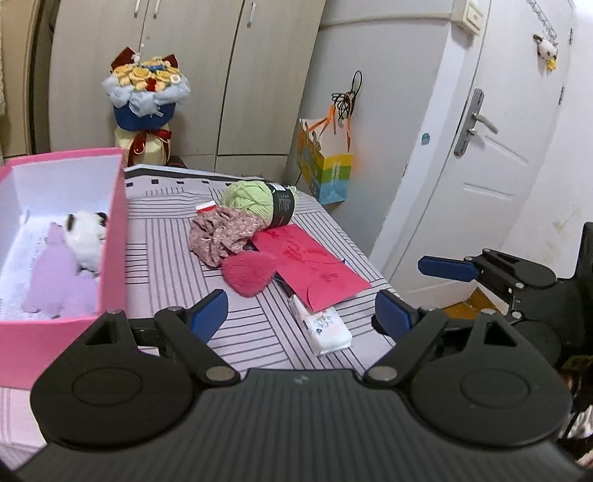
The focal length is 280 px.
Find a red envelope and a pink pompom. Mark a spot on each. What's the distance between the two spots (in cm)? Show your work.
Red envelope: at (318, 277), depth ≈ 34.0 cm
Pink pompom: at (248, 271), depth ≈ 32.3 cm
Difference in the image plane ≈ 8.5 cm
Depth difference = 34.0 - 32.3 = 1.7 cm
Total distance = sqrt(difference in the image plane^2 + depth difference^2) = sqrt(8.5^2 + 1.7^2) = 8.7 cm
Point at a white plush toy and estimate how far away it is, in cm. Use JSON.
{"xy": [85, 231], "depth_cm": 23.8}
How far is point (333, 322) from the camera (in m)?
0.30
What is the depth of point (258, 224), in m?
0.35
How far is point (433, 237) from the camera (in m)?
0.93
